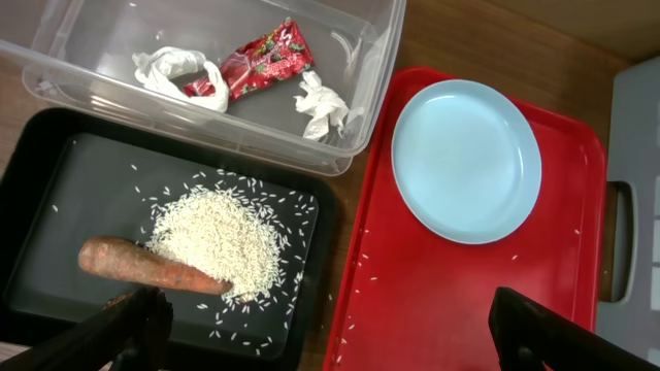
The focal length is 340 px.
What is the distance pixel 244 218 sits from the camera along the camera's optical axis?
1.082 feet

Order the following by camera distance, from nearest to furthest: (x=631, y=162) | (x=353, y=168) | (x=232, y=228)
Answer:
(x=232, y=228)
(x=353, y=168)
(x=631, y=162)

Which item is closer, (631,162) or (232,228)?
(232,228)

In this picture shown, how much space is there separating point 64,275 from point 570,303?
53.0 centimetres

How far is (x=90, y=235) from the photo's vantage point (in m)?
0.302

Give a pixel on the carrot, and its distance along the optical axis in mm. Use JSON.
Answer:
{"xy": [145, 264], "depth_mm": 286}

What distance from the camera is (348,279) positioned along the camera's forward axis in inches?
13.39

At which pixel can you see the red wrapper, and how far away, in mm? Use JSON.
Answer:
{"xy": [263, 62], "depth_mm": 342}

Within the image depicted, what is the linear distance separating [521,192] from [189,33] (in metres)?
0.404

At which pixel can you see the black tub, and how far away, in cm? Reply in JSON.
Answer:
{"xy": [41, 259], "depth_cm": 29.3}

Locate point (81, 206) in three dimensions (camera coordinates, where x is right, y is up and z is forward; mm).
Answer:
(-229, -19, 305)

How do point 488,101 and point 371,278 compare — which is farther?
point 488,101

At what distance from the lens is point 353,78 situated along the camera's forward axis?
0.372 m

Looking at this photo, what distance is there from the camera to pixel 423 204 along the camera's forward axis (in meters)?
0.367

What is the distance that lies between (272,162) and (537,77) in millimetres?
359

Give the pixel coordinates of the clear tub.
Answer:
(62,42)

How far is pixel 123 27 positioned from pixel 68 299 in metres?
0.265

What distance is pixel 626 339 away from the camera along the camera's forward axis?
1.188 ft

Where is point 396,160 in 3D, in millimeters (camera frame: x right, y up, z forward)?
(71, 28, 365)

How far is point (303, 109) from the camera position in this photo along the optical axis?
1.063ft

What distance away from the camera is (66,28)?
1.065ft
